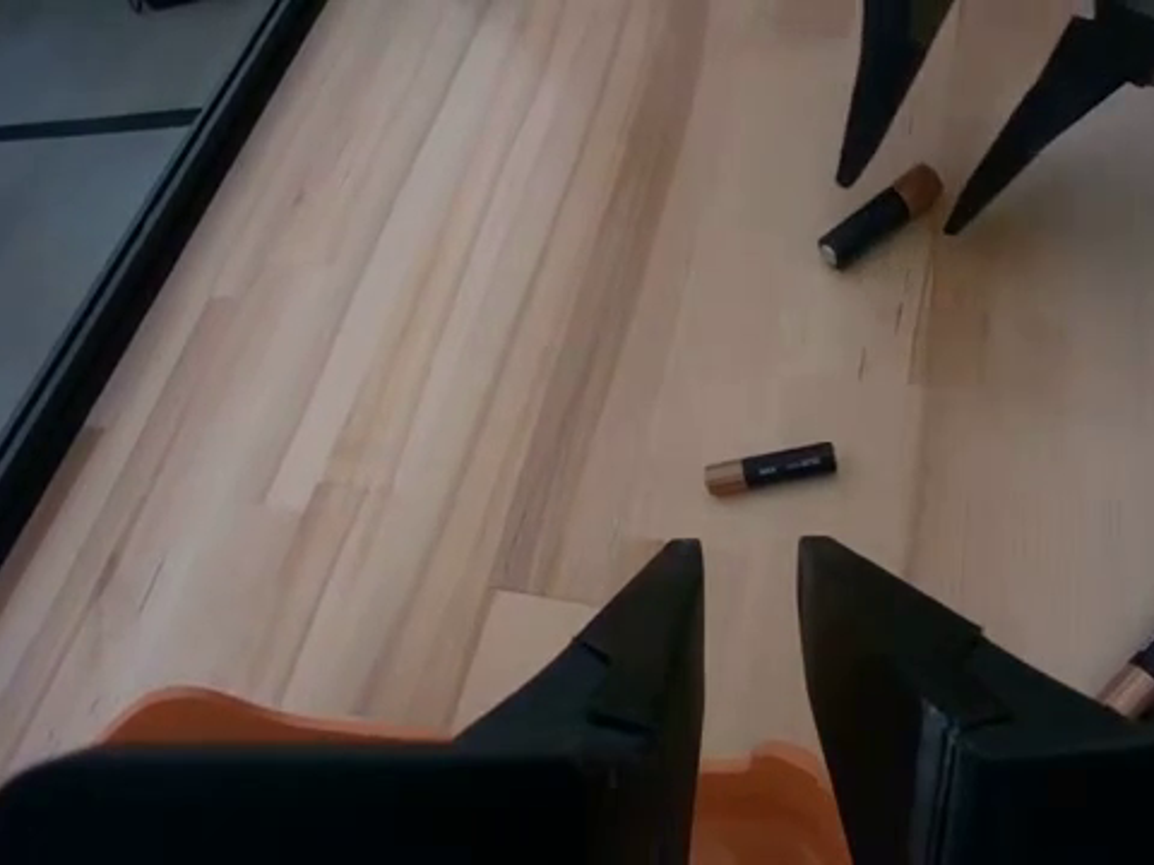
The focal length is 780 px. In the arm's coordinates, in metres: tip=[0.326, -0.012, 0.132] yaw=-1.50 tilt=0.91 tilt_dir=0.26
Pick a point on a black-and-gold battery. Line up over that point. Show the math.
Black-and-gold battery: pixel (907, 200)
Where the gripper would land: (817, 741)
Offset right in the image ≈ 0.051 m
Offset up in the image ≈ 0.182 m
Image right, in the arm's axes = (cos(yaw), sin(yaw)) = (cos(-1.50), sin(-1.50)) = (0.071, -0.997)
Image up, in the arm's axes = (-sin(yaw), cos(yaw)) = (0.997, 0.071)
Move = offset right × image right + offset up × image up = 0.051 × (0.071, -0.997) + 0.182 × (0.997, 0.071) = (0.185, -0.038) m
Target = tip + move = (0.326, -0.012) + (0.185, -0.038) = (0.511, -0.050) m
Distance to move = √(0.185² + (-0.038)²) = 0.189 m
Lined up before the move (within 0.02 m)? 0.189 ≥ 0.02, so no
